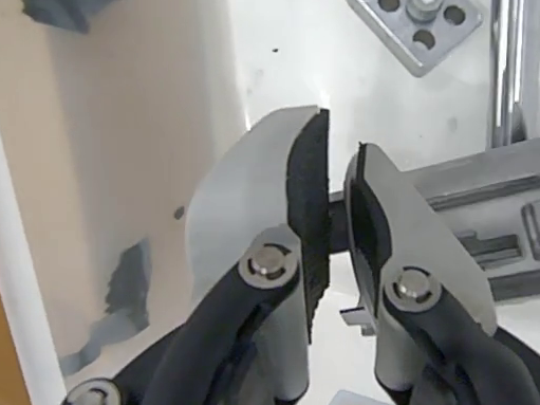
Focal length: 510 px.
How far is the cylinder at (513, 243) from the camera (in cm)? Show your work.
Actual span: about 3.8 cm
Opposite edges: (484, 151), (530, 297)
Apparent span = sqrt((530 - 484)^2 + (297 - 151)^2) = 153 px
Depth = focal length * actual span / apparent span = 510 * 3.8 / 153 = 12.7 cm
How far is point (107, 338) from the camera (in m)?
0.170
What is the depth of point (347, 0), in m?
0.161
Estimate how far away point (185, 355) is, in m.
0.076
